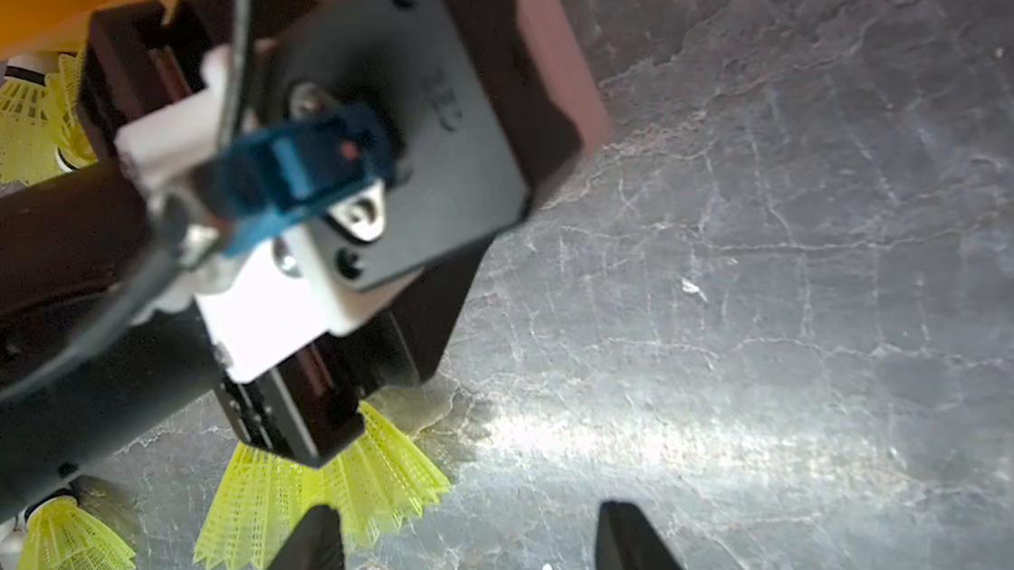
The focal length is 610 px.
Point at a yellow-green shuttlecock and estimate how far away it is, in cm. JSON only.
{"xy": [378, 481], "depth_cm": 23.5}
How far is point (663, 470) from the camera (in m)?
0.225
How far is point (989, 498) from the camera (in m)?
0.182
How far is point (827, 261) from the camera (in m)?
0.196
